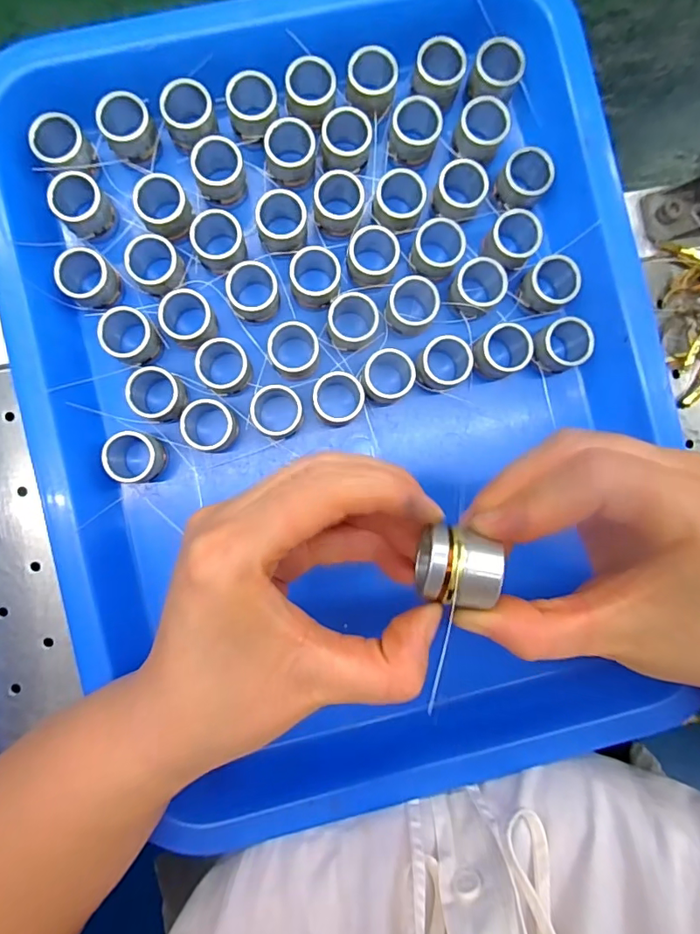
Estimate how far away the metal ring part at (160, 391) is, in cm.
24.5
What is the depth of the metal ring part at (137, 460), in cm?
24.4
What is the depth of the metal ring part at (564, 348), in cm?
25.5
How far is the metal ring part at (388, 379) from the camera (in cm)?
25.0
